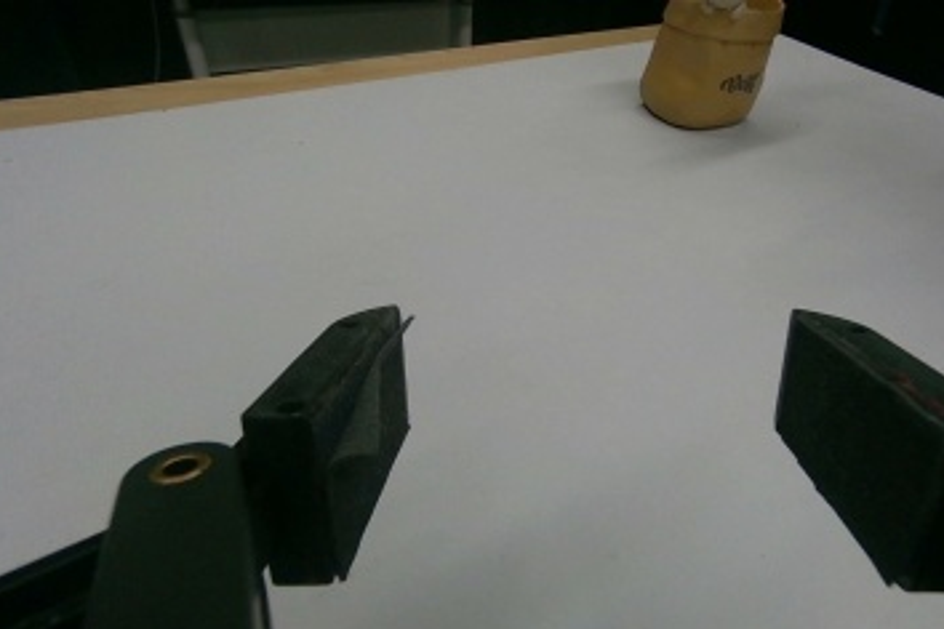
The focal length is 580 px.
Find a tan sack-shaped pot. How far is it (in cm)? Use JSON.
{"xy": [702, 78], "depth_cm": 38.1}
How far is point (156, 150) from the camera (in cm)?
31.4
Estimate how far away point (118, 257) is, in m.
0.245
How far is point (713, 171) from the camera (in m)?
0.365
